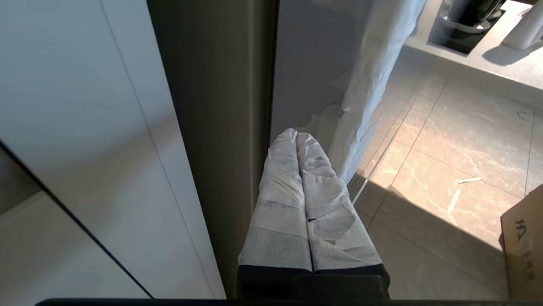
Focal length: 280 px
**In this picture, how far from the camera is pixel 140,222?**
18.4 cm

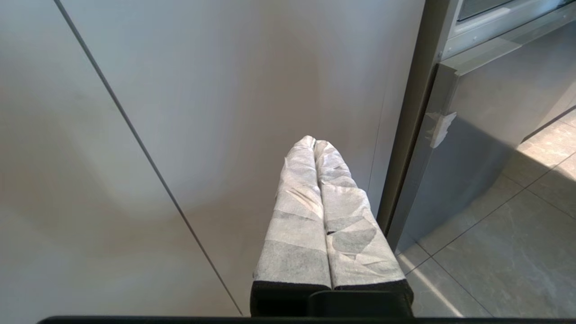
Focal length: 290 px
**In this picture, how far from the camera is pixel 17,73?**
27.7 cm

